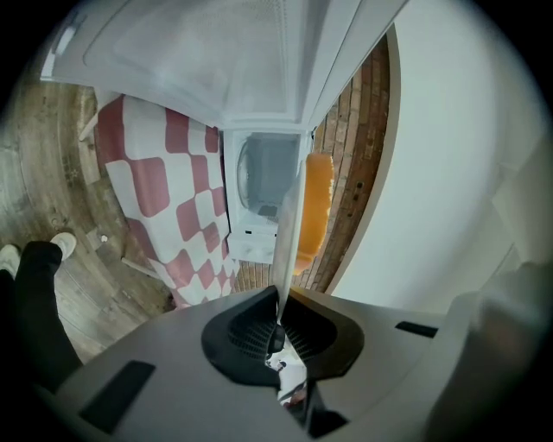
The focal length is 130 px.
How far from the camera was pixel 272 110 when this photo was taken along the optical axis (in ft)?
0.644

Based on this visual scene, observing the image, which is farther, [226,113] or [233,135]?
[233,135]

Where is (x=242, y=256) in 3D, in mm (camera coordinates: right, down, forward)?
(-123, 130, 451)

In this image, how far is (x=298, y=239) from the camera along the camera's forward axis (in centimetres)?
8.7

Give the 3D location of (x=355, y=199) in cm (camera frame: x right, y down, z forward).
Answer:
(47.4, -12.7, 71.2)

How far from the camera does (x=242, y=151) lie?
362 mm

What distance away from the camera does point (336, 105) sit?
1.614 feet

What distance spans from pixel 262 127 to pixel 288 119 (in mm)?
78

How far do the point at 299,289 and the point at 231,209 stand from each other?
0.364 meters

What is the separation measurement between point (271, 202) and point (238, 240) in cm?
26.2

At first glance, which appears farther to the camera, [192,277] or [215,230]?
[215,230]

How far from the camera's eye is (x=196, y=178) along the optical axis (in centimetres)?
25.6

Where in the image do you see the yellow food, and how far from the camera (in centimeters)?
(316, 212), 9.0 centimeters

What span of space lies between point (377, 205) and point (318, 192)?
691mm

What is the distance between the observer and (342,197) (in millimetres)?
715

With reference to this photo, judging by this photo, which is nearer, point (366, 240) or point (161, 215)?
point (161, 215)

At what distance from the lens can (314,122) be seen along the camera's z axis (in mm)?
225

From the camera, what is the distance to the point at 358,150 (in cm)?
58.4
